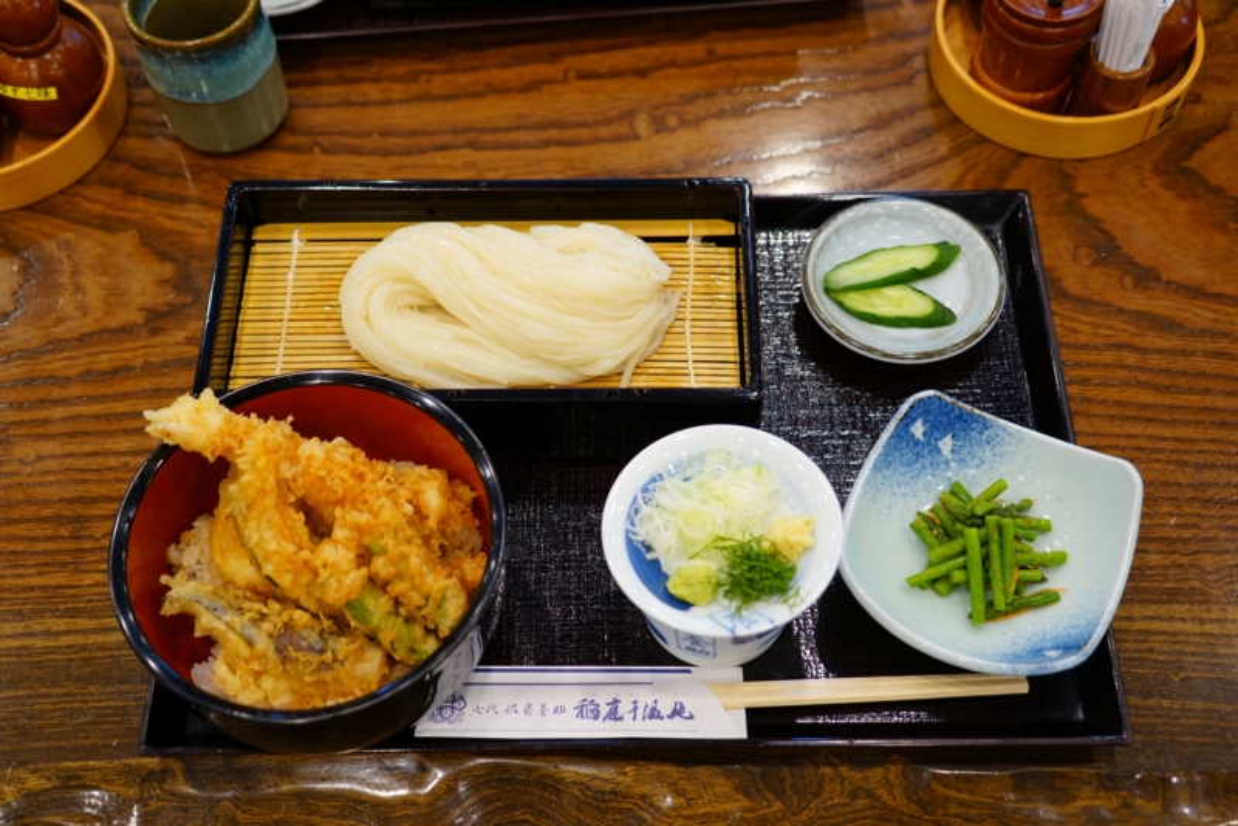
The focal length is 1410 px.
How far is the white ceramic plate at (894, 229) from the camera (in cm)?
68.4
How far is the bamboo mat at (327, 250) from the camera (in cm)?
66.9
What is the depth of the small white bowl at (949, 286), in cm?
68.4
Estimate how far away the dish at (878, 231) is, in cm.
68.4
